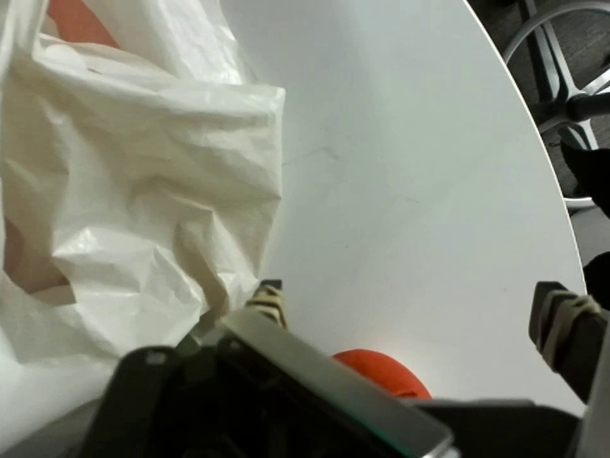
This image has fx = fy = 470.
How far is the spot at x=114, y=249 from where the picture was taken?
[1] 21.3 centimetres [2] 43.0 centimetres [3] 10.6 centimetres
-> [1]
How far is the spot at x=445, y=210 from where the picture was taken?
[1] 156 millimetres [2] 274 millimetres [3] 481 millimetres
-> [2]
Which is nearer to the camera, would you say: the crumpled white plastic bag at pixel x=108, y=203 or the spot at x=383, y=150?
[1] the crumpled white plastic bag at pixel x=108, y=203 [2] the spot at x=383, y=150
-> [1]
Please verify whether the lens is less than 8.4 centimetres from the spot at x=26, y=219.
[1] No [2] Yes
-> [1]
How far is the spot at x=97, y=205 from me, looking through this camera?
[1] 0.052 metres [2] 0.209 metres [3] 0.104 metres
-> [2]
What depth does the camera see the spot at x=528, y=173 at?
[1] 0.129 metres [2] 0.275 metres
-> [2]
